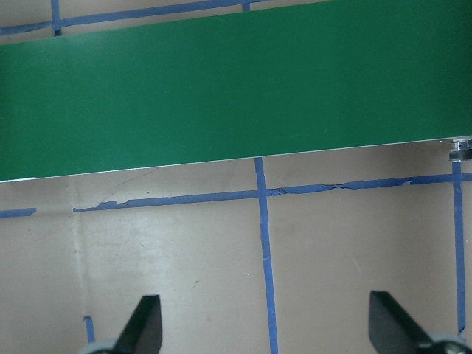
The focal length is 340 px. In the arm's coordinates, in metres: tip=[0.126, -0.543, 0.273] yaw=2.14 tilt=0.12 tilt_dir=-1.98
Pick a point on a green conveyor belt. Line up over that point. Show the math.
Green conveyor belt: at (349, 73)
Where the gripper would land: (263, 220)
Gap right in the picture ≈ 0.093 m
Gap up in the picture ≈ 0.160 m
Picture right, in the arm's axes = (cos(yaw), sin(yaw)) = (cos(2.14), sin(2.14)) = (-0.539, 0.842)
Picture up, in the arm's axes = (-sin(yaw), cos(yaw)) = (-0.842, -0.539)
Move = gap right × picture right + gap up × picture up = 0.093 × (-0.539, 0.842) + 0.160 × (-0.842, -0.539) = (-0.185, -0.008) m
Target = tip + move = (0.126, -0.543) + (-0.185, -0.008) = (-0.059, -0.551) m
Distance to move = √((-0.185)² + (-0.008)²) = 0.185 m
Lined up already (within 0.02 m)? 0.185 ≥ 0.02, so no
